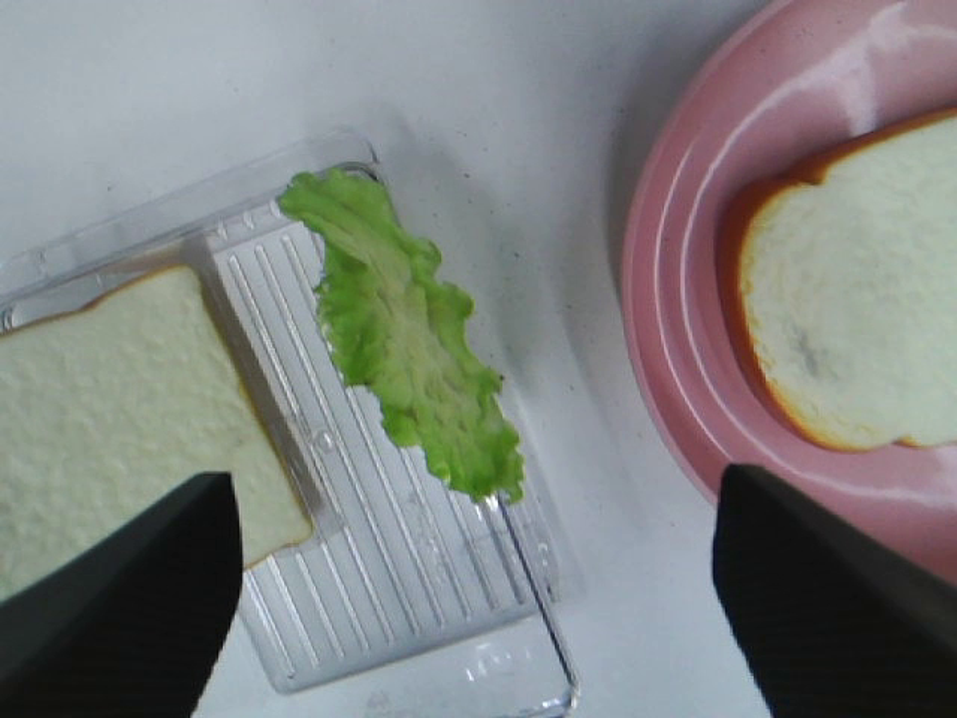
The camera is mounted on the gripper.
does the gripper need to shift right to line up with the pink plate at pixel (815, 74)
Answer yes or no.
yes
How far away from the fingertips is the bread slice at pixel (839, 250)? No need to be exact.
The gap is 17 cm.
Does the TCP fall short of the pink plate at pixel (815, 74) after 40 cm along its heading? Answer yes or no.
no
